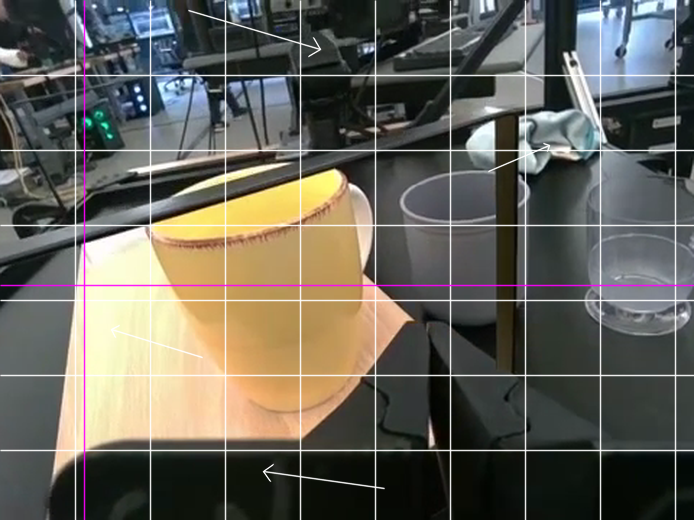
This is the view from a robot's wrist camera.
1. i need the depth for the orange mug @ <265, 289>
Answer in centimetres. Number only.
18.6
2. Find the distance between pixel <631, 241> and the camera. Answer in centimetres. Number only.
26.8
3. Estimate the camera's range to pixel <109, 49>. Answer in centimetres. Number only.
477.7
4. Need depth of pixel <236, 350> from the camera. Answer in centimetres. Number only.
21.0
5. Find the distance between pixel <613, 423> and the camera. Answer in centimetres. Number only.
24.3
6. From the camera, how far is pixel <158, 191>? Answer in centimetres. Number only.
72.8
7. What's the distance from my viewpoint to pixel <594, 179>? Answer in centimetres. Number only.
50.2
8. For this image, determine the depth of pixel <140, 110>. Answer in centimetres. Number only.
532.0
